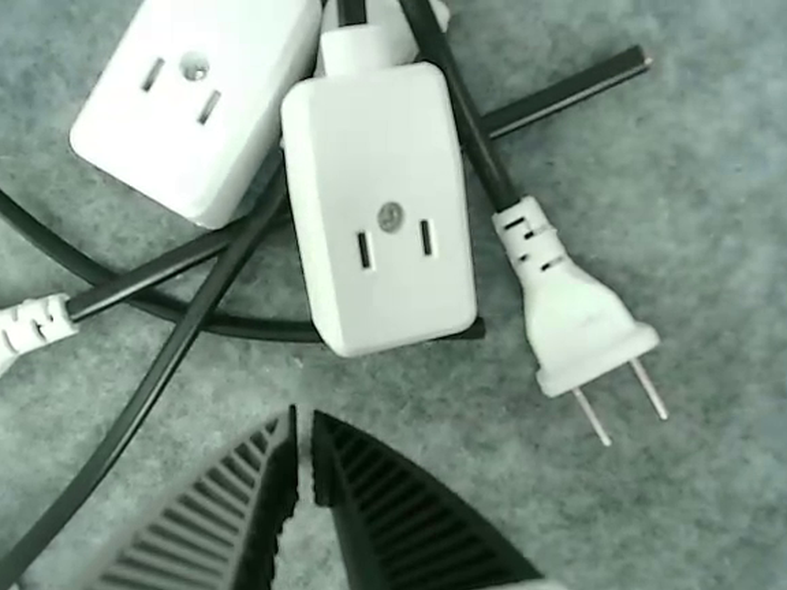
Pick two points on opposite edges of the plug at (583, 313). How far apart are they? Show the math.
Physical span ~ 1.9 cm
Edge pixels: (537, 356), (611, 289)
Apparent span = sqrt((611 - 537)**2 + (356 - 289)**2) = 100 px
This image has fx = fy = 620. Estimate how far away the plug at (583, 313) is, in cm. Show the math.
Depth = focal length * physical span / apparent span = 620 * 1.9 / 100 = 11.8 cm
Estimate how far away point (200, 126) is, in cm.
11.4
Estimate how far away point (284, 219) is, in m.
0.133
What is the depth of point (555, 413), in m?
0.137
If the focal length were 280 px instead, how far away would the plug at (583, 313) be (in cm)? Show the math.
Depth = focal length * physical span / apparent span = 280 * 1.9 / 100 = 5.3 cm
